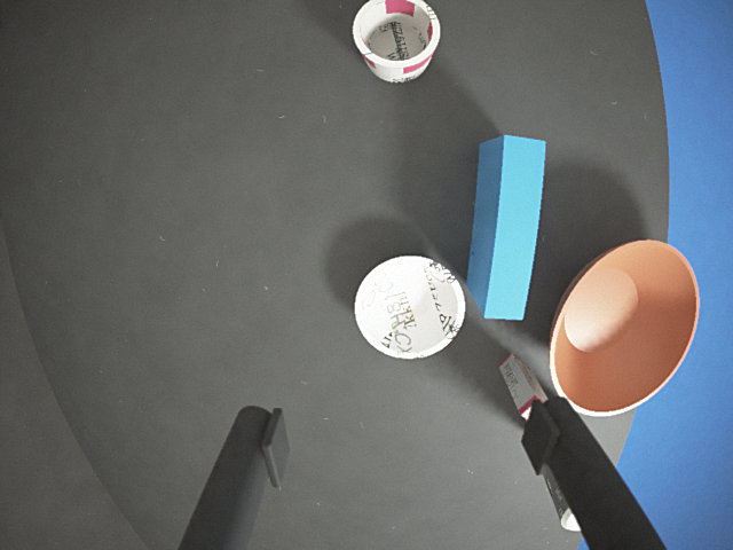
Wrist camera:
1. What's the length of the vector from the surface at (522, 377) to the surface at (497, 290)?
Roughly 0.100 m
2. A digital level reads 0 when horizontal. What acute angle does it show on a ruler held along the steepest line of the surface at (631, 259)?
Roughly 54 deg
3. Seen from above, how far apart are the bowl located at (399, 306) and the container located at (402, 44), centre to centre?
Roughly 0.205 m
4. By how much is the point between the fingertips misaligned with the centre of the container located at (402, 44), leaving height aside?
Roughly 0.165 m
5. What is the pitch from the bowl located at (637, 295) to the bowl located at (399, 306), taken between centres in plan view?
Roughly 0.188 m
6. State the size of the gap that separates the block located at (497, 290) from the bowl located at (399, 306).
Roughly 0.007 m
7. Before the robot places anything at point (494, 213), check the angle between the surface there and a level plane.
Roughly 88 deg
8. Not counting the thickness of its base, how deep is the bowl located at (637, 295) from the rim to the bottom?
Roughly 0.056 m
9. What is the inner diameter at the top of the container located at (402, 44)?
Roughly 0.049 m
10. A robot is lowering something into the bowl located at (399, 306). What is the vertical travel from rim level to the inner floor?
Roughly 0.027 m
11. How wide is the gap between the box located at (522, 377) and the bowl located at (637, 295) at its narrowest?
Roughly 0.010 m
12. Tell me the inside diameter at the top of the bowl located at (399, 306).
Roughly 0.076 m
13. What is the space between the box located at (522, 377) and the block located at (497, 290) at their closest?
Roughly 0.068 m
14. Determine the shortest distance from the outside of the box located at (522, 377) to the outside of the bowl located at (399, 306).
Roughly 0.068 m
